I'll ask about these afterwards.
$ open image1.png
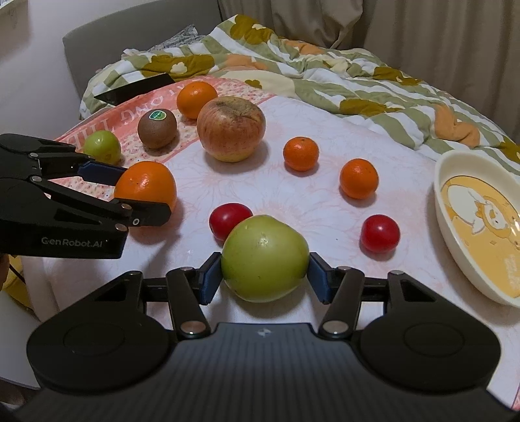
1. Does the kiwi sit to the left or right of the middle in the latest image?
left
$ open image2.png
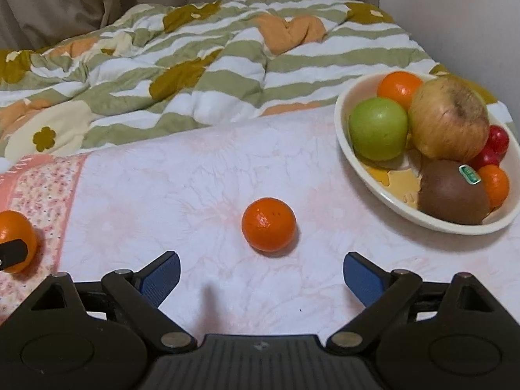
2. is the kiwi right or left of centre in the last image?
right
